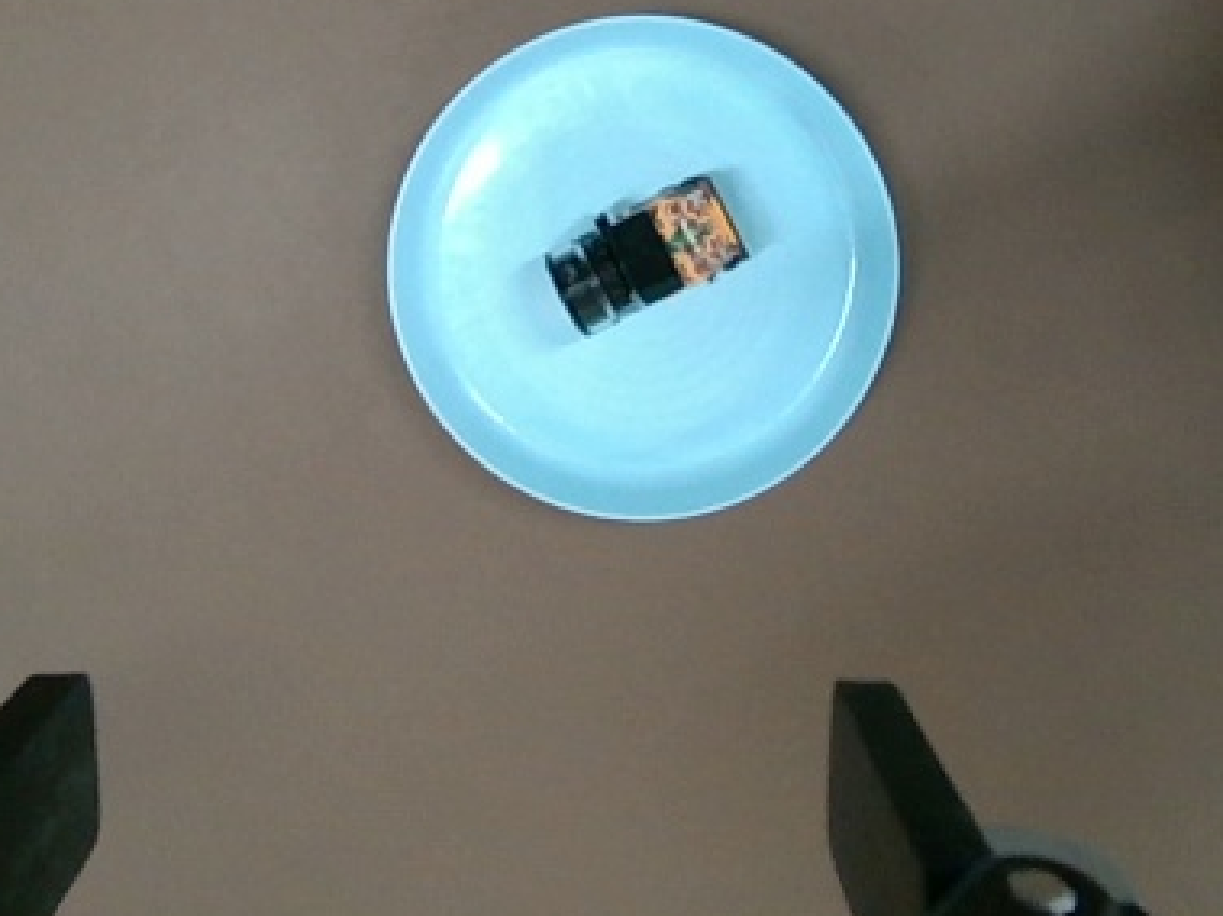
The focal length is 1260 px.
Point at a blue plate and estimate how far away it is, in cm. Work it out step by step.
Position in the image: (672, 414)
Opposite edges: (416, 382), (869, 155)
Size in the image = √((869 - 416)² + (382 - 155)²) = 507 px
Physical size ≈ 18.6 cm
Distance from the camera = focal length · physical size / size in the image = 1260 · 18.6 / 507 = 46.2 cm
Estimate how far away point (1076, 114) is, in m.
0.455
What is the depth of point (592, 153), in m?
0.462
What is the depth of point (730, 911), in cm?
50.6
